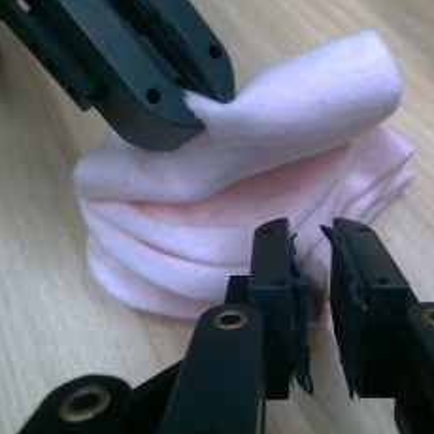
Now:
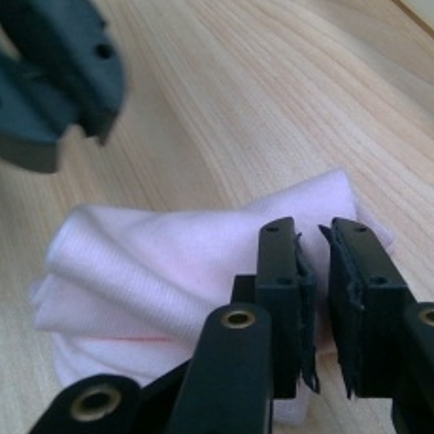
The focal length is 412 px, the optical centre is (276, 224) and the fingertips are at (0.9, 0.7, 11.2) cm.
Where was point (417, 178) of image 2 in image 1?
[415, 118]
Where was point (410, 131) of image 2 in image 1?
[408, 72]
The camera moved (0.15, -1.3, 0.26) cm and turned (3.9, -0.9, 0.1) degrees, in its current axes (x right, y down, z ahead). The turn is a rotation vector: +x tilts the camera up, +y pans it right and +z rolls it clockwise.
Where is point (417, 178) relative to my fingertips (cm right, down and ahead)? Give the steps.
In image 1: (415, 118)
Lens distortion: small
With the camera's turn undone = (415, 118) rotated by (-3.9, 0.9, -0.1) degrees = (420, 147)
Shift in y = 147 - 178 = -31 px
Pixels from centre = 147 - 224 = -77 px
Depth = (focal length * move down - pixels from centre * move ahead) / shift = (412 * (-1.3) - (-77) * 0.26) / (-31) = (-535.6 - (-20.02)) / (-31) = -515.58 / (-31) = 16.6 cm
Right of the camera = (x - centre x) * depth / focal length = (417 - 276) * 16.6 / 412 = 5.7 cm
Down from the camera = (y - centre y) * depth / focal length = (178 - 224) * 16.6 / 412 = -1.9 cm
From the fingertips = (right, down, depth) - fingertips = (5.7, -1.9, 16.6) - (0.9, 0.7, 11.2) = (4.8, -2.6, 5.4) cm
Is that point where the fingertips would close? no
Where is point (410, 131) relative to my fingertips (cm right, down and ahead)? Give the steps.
In image 1: (408, 72)
Lens distortion: small
With the camera's turn undone = (408, 72) rotated by (-3.9, 0.9, -0.1) degrees = (412, 102)
Shift in y = 102 - 131 = -29 px
Pixels from centre = 102 - 224 = -122 px
Depth = (focal length * move down - pixels from centre * move ahead) / shift = (412 * (-1.3) - (-122) * 0.26) / (-29) = (-535.6 - (-31.72)) / (-29) = -503.88 / (-29) = 17.4 cm
Right of the camera = (x - centre x) * depth / focal length = (410 - 276) * 17.4 / 412 = 5.7 cm
Down from the camera = (y - centre y) * depth / focal length = (131 - 224) * 17.4 / 412 = -3.9 cm
From the fingertips = (right, down, depth) - fingertips = (5.7, -3.9, 17.4) - (0.9, 0.7, 11.2) = (4.8, -4.6, 6.2) cm
Is that point where the fingertips would close? no
